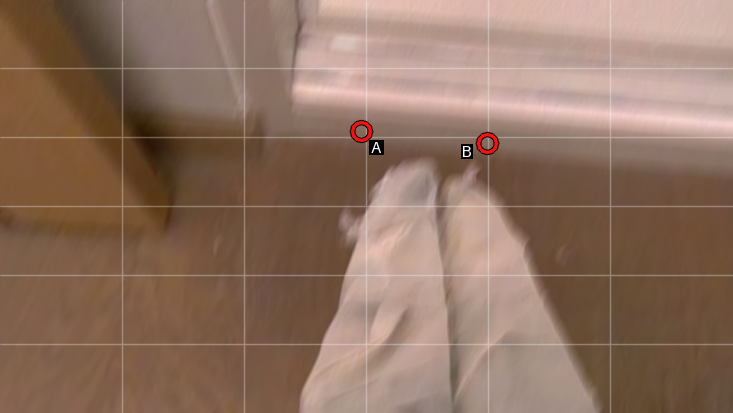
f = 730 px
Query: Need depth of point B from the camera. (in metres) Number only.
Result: 0.803
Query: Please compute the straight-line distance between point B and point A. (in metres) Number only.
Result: 0.139
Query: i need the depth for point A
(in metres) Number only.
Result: 0.802
